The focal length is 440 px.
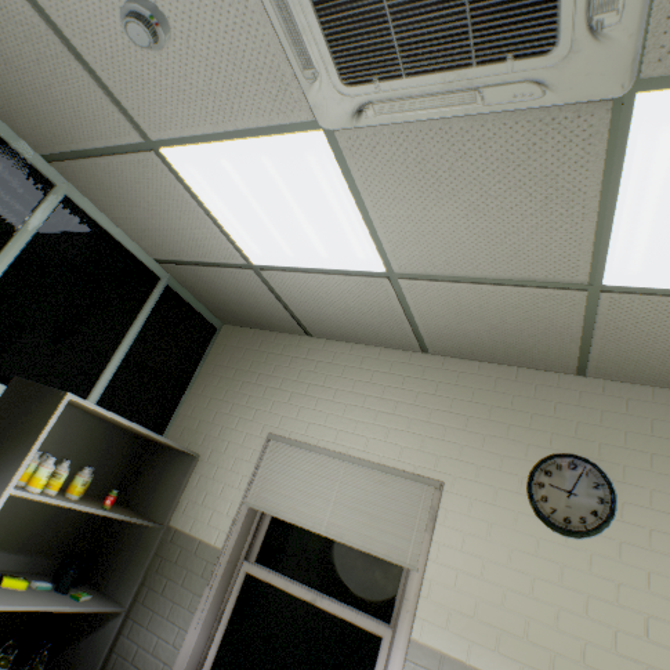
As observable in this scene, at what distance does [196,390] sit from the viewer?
3.95m

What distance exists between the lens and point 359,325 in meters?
3.22

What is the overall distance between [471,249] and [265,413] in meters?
2.17

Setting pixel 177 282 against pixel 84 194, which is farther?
pixel 177 282

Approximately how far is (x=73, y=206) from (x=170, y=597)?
8.89 feet

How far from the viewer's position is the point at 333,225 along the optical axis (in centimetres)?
226

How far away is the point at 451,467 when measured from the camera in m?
2.85

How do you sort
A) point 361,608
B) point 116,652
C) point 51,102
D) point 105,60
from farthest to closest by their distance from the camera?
1. point 116,652
2. point 361,608
3. point 51,102
4. point 105,60

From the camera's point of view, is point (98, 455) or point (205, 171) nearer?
point (205, 171)

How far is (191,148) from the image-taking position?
6.86 ft

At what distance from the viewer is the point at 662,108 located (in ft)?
4.08

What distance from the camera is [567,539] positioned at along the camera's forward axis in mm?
2449

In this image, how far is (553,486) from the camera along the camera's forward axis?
8.31 feet

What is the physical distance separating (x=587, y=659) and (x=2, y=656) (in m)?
3.09

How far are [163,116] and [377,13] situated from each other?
3.87ft

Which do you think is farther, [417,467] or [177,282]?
[177,282]

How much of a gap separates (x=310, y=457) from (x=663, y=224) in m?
2.45

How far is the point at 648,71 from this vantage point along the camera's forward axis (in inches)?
46.0

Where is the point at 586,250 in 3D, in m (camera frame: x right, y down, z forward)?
(1.06, -0.36, 1.83)

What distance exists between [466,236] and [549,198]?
0.41 m

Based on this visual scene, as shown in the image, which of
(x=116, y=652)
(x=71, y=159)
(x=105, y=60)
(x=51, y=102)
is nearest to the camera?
(x=105, y=60)

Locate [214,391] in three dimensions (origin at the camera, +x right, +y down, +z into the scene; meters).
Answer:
(-1.04, 0.48, 3.87)

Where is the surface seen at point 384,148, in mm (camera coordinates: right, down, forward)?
(196, -738, 1705)
